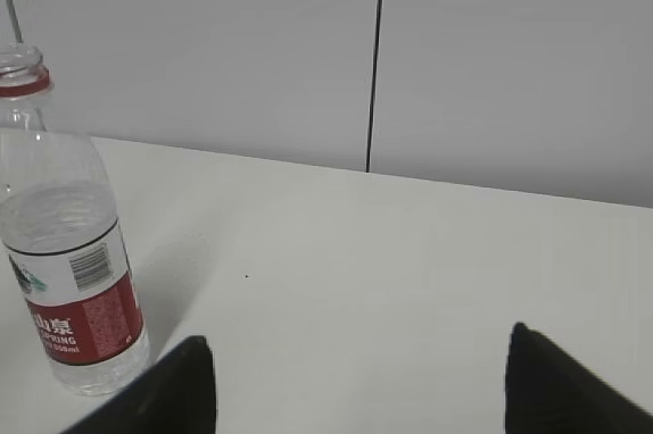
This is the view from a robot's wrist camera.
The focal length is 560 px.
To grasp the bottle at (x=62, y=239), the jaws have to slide left.
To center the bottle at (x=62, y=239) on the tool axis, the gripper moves 15.7 centimetres left and 4.5 centimetres down.
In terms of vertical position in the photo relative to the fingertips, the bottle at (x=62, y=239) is further up.
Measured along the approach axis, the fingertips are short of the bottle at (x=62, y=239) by 18.2 centimetres.
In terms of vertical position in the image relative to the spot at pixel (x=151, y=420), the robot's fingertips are further up.
